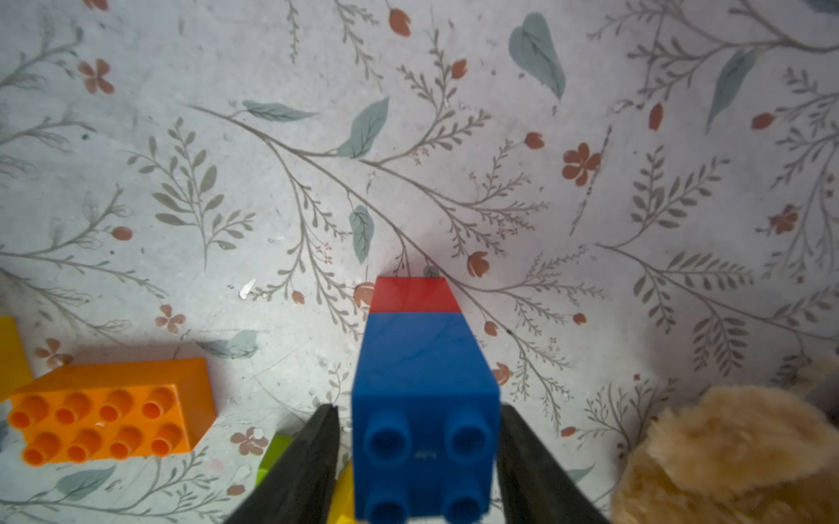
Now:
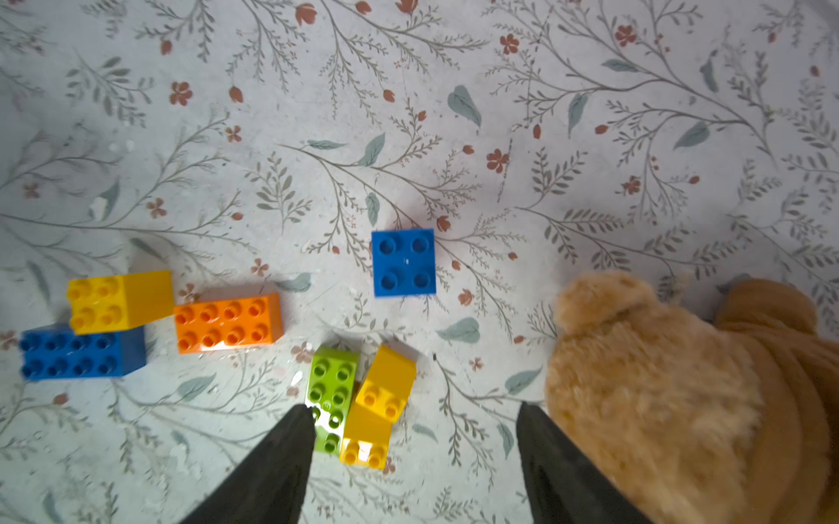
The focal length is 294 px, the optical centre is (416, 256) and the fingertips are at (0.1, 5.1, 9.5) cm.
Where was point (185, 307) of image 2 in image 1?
[33, 395]
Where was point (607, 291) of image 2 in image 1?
[773, 446]
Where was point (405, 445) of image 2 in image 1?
out of view
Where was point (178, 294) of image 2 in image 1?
[34, 355]
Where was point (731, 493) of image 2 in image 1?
out of view
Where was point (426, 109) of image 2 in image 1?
[467, 57]
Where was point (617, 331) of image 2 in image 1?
[779, 517]
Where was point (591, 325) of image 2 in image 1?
[726, 490]
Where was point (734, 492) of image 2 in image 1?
out of view
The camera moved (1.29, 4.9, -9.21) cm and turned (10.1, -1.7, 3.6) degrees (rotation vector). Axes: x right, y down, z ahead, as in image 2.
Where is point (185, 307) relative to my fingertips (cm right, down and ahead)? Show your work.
Match in image 1: (33, 395)
Lens distortion: small
Without the rotation = (33, 395) rotated by (-10.1, 1.7, -3.6) degrees = (26, 484)
Shift in y = 484 - 307 = 177 px
Pixels from centre = 484 - 256 = 228 px
Depth = (focal length · move down - pixels from centre · move ahead) / shift = (294 · 4.9 - 228 · (-9.21)) / 177 = (1440.6 - (-2099.88)) / 177 = 3540.48 / 177 = 20.0 cm
Right of the camera ≈ -15.8 cm
Down from the camera ≈ 3.2 cm
Offset = (right, down, depth) - fingertips = (-15.8, 3.2, 20.0) - (0.1, 5.1, 9.5) = (-15.9, -1.9, 10.5) cm
Between the fingers? no
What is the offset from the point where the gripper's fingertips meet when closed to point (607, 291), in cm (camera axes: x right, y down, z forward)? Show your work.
Match in image 1: (773, 446)
Lens distortion: small
Without the rotation = (773, 446) rotated by (-10.1, 1.7, -3.6) degrees = (865, 511)
Shift in x = 865 - 607 = 258 px
Pixels from centre = 865 - 416 = 449 px
Depth = (focal length · move right - pixels from centre · move ahead) / shift = (294 · 1.29 - 449 · (-9.21)) / 258 = (379.26 - (-4135.29)) / 258 = 4514.55 / 258 = 17.5 cm
Right of the camera ≈ 11.4 cm
Down from the camera ≈ 1.9 cm
Offset = (right, down, depth) - fingertips = (11.4, 1.9, 17.5) - (0.1, 5.1, 9.5) = (11.3, -3.2, 8.0) cm
Between the fingers? no
